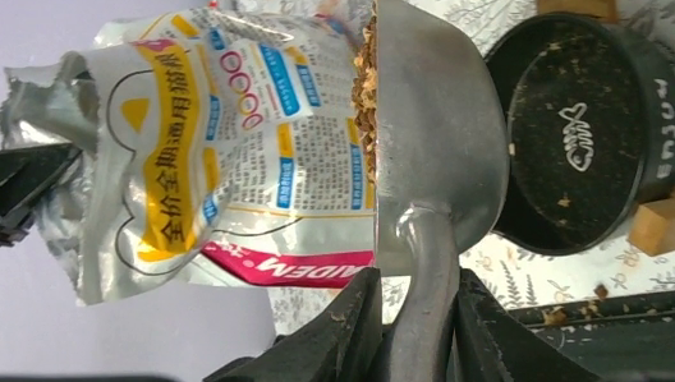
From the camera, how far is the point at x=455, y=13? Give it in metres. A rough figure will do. About 0.42 metres from the camera.
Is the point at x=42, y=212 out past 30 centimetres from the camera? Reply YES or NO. YES
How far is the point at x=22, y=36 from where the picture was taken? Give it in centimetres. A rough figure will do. Roughly 95 centimetres from the viewpoint.
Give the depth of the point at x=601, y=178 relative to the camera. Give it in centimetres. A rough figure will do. Approximately 28 centimetres.
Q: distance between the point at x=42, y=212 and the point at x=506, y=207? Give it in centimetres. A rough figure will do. The distance is about 36 centimetres.
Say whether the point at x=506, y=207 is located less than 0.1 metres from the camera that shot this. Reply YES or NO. NO
